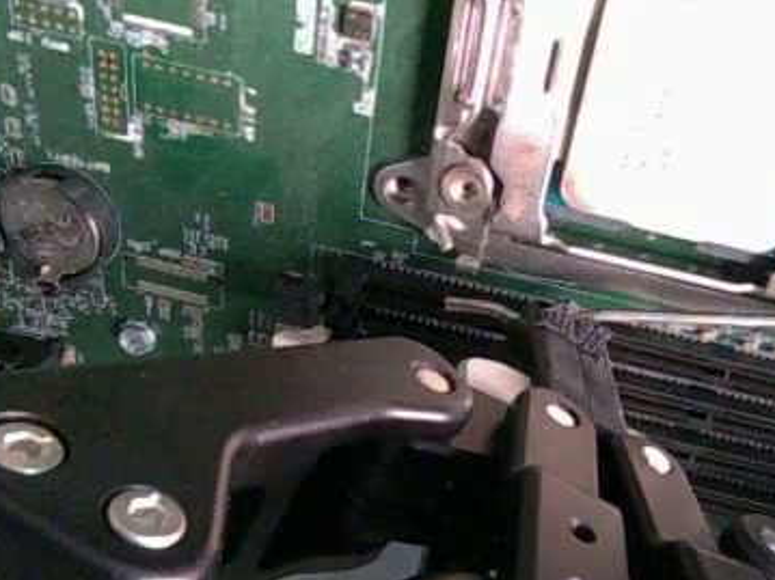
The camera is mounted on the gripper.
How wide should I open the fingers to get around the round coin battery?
Around 2.4 centimetres across.
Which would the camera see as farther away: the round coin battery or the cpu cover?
I think the round coin battery.
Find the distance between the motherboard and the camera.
Somewhere near 14.3 centimetres.
